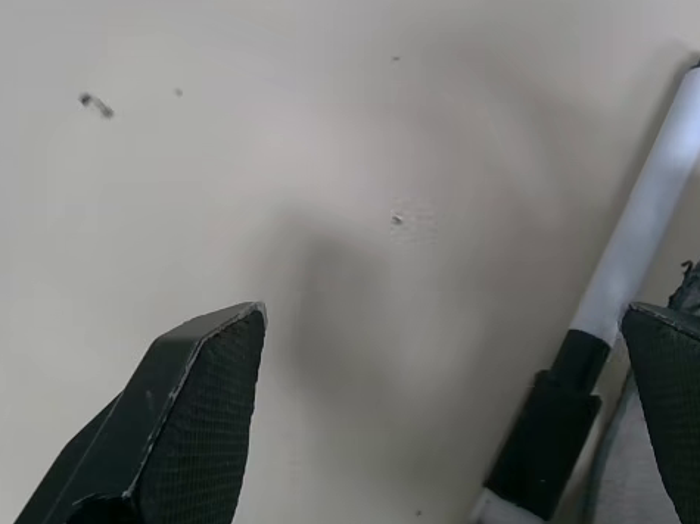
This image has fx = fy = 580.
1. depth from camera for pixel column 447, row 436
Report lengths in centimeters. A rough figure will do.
12cm.
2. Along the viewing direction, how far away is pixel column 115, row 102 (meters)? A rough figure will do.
0.15m.
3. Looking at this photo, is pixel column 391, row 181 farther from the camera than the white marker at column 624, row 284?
Yes.
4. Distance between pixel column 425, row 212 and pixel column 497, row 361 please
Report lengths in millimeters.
36mm.
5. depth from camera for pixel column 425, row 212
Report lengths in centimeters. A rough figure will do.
13cm.
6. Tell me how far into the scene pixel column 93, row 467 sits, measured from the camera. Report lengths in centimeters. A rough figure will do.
6cm.
